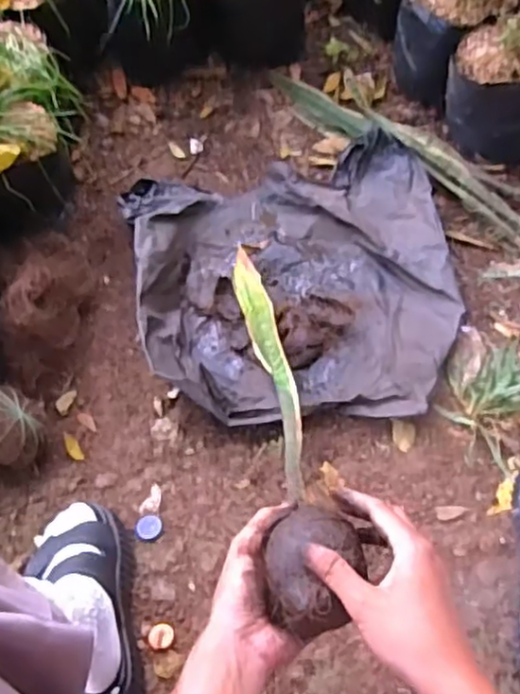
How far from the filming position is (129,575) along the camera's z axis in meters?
0.755

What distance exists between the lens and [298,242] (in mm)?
1033

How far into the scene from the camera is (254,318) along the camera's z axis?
88.6cm

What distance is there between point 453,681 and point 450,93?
857 millimetres

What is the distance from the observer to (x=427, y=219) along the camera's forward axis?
3.232 ft

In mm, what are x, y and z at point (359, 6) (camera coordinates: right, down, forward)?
(164, -562, 1159)

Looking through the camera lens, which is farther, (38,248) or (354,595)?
(38,248)

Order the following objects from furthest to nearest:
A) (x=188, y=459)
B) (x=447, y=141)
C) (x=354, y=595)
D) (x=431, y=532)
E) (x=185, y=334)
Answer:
(x=447, y=141), (x=185, y=334), (x=188, y=459), (x=431, y=532), (x=354, y=595)

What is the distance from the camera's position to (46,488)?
85.4 centimetres

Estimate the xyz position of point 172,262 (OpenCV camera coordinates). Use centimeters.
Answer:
(-12.3, -11.9, 97.1)

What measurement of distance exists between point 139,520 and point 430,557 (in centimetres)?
46.2

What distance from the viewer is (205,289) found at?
3.256ft

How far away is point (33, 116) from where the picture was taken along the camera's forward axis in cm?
94.6

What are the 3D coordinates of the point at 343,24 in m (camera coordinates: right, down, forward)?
(0.138, -0.536, 1.167)

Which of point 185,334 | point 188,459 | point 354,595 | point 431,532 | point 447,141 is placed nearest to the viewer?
point 354,595

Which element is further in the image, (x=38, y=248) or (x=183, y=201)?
(x=183, y=201)

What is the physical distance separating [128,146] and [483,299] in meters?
0.600

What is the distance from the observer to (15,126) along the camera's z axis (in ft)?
3.058

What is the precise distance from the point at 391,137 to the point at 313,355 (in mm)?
360

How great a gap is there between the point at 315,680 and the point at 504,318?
52.0 centimetres

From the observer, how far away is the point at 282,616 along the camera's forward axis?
453mm

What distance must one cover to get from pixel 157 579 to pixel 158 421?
0.697 ft

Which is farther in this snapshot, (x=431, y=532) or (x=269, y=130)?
(x=269, y=130)
